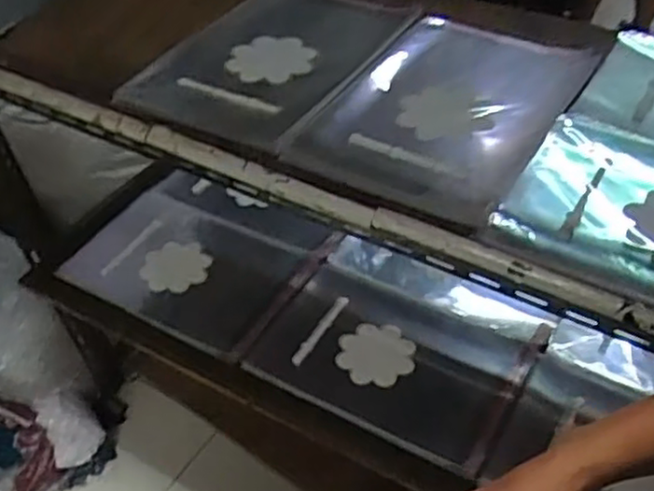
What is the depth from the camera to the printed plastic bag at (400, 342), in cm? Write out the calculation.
Opposite edges: (298, 294), (515, 402)
Real size across the view: about 37.6 cm
Size in pixels = sqrt((515 - 298)^2 + (402 - 294)^2) = 242 px
Focal length: about 700 px
Depth = focal length * real size / size in pixels = 700 * 37.6 / 242 = 108.8 cm
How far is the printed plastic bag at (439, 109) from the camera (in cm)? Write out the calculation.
Opposite edges: (279, 159), (601, 53)
Real size across the view: about 42.0 cm
Size in pixels = sqrt((601 - 279)^2 + (159 - 53)^2) = 339 px
Depth = focal length * real size / size in pixels = 700 * 42.0 / 339 = 86.7 cm
